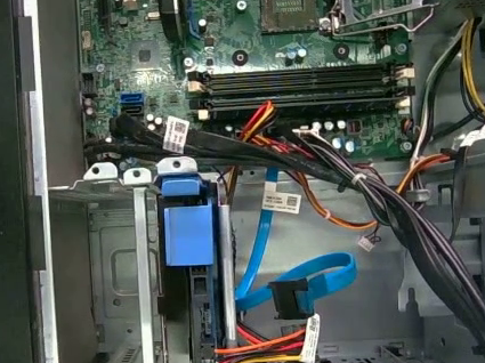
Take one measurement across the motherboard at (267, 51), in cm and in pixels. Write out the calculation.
Physical size ≈ 24.2 cm
Endpoints: (82, 51), (409, 51)
Apparent size = 409 - 82 = 327 px
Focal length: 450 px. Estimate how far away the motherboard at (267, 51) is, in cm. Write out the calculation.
Distance from the camera = focal length × physical size / apparent size = 450 × 24.2 / 327 = 33.3 cm
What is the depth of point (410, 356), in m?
0.34
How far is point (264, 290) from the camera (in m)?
0.25
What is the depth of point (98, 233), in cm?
35.8
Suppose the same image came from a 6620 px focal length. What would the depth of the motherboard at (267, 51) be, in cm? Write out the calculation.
Distance from the camera = focal length × physical size / apparent size = 6620 × 24.2 / 327 = 489.9 cm
